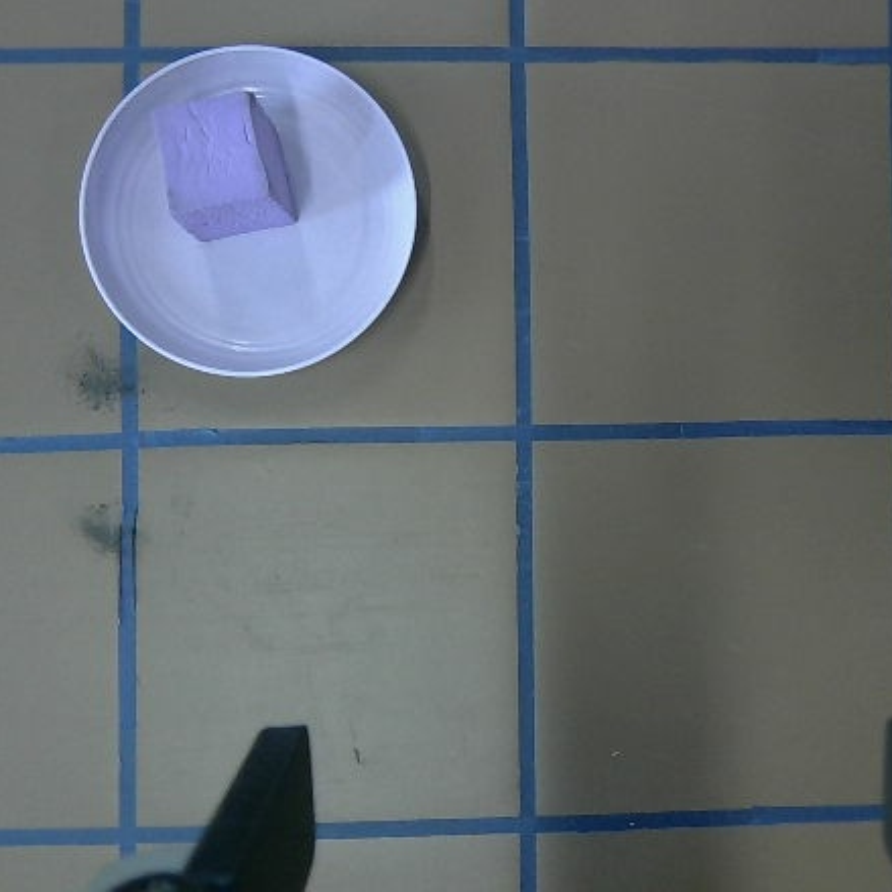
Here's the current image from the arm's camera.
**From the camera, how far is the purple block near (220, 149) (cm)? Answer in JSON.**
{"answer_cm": 52.1}

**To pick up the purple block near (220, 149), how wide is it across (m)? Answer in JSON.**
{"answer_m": 0.067}

